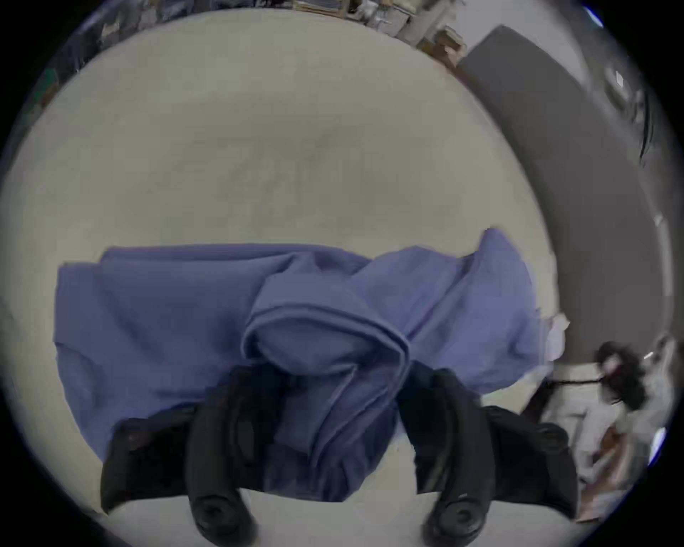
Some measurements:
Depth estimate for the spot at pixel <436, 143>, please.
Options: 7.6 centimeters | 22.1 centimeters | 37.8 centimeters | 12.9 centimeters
22.1 centimeters
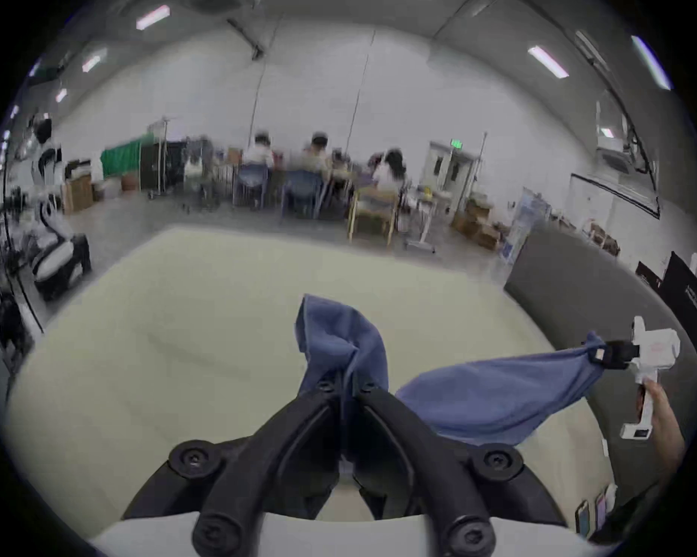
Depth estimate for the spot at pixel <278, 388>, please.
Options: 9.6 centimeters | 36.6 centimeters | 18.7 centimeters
36.6 centimeters
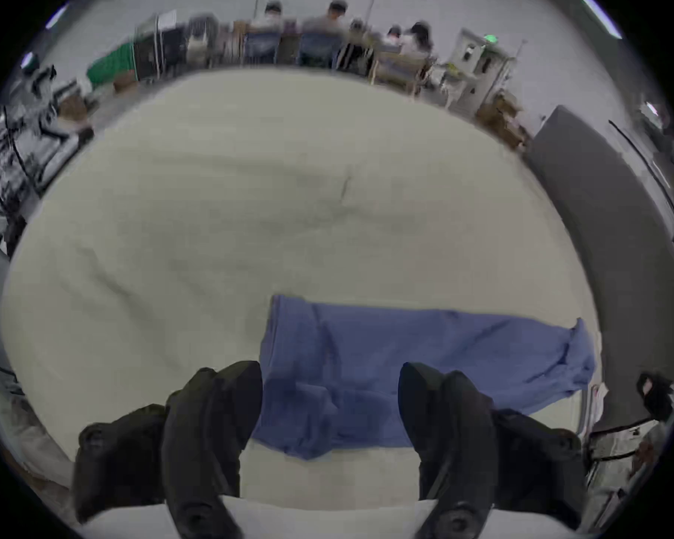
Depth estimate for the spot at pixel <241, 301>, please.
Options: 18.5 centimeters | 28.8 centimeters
18.5 centimeters
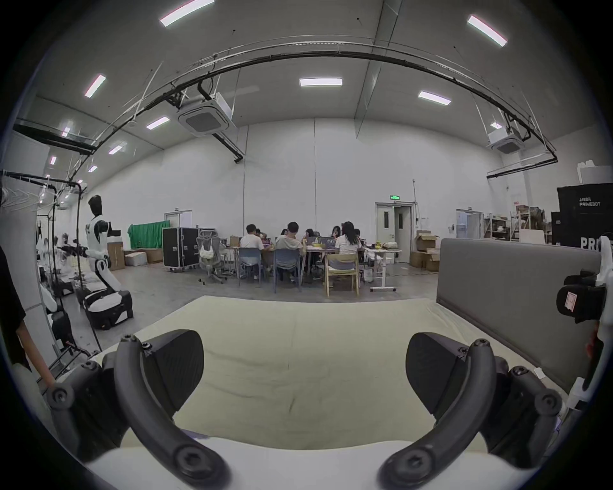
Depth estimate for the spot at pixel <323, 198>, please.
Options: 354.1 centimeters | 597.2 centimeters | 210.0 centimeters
597.2 centimeters
